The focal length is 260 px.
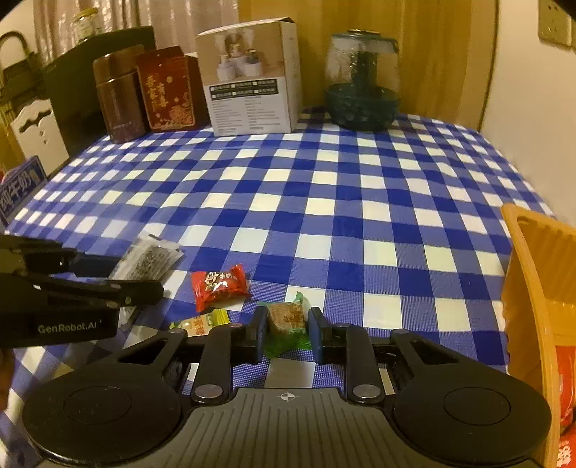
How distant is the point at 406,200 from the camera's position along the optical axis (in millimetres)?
259

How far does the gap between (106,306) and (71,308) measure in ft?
0.07

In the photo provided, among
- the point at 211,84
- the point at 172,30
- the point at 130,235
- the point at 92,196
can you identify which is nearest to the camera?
the point at 130,235

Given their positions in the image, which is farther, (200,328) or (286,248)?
(286,248)

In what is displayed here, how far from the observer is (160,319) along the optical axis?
0.579ft

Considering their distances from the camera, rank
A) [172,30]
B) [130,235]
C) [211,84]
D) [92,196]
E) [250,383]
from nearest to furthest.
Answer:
1. [250,383]
2. [130,235]
3. [92,196]
4. [211,84]
5. [172,30]

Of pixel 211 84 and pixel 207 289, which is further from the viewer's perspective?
pixel 211 84

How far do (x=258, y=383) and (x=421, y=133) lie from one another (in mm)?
453

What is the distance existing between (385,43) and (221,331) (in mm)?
416

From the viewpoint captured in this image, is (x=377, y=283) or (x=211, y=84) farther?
(x=211, y=84)

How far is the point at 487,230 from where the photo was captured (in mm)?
223

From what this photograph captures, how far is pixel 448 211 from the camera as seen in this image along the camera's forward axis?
24.5 cm

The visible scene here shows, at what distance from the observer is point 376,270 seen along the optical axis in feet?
0.65

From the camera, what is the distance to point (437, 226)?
9.03 inches

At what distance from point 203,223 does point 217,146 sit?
18.3 cm

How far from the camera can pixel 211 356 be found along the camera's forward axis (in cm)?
7.2

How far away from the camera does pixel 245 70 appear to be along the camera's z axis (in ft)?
1.07

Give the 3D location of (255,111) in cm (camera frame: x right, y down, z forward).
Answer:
(-4.8, -21.0, 37.3)

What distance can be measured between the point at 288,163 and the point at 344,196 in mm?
93

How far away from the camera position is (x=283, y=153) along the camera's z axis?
1.120 feet

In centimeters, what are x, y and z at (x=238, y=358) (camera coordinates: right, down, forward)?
(-1.7, 3.9, 8.9)

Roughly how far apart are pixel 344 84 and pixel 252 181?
0.22 m

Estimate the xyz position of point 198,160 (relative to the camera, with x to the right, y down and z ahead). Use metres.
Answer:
(-0.123, -0.124, 0.351)
